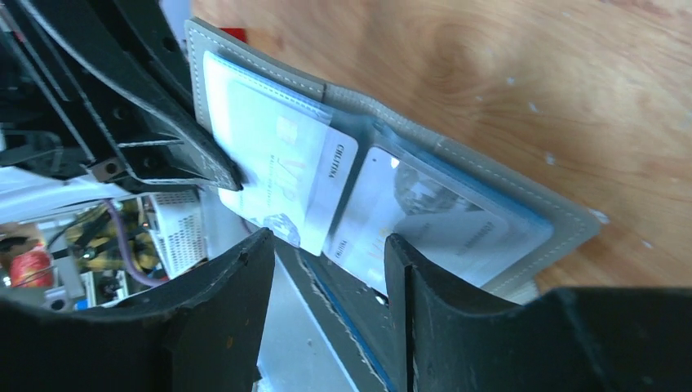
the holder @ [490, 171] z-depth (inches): 4.4
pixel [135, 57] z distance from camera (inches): 6.6
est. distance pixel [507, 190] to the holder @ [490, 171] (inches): 0.3
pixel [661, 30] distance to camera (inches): 3.9
